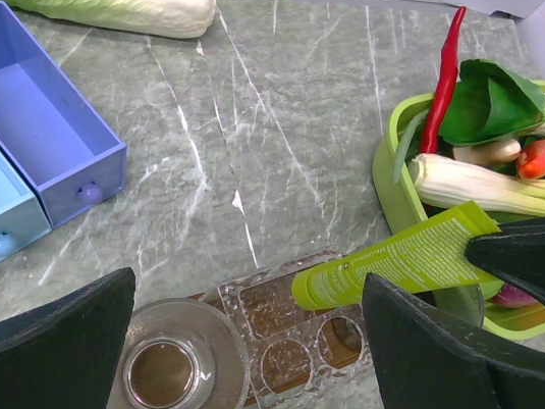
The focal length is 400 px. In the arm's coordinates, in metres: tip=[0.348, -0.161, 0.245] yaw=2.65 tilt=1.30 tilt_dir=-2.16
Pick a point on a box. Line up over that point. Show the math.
Box: pixel (66, 153)
Where the gripper would land: (193, 329)
Offset right in the image ~ -0.117 m
Offset up in the image ~ 0.169 m
Image right, in the arm's axes = (cos(yaw), sin(yaw)) = (cos(2.65), sin(2.65)) = (-0.882, 0.472)
Image up, in the arm's axes = (-sin(yaw), cos(yaw)) = (-0.472, -0.882)
Move = offset right * image right + offset up * image up = -0.117 * (-0.882, 0.472) + 0.169 * (-0.472, -0.882) = (0.023, -0.204) m
Goal = tip + move = (0.348, -0.161) + (0.023, -0.204) = (0.371, -0.365) m
Length of the move = sqrt(0.023**2 + (-0.204)**2) = 0.205 m
Lined up already (within 0.02 m)? 0.205 >= 0.02, so no
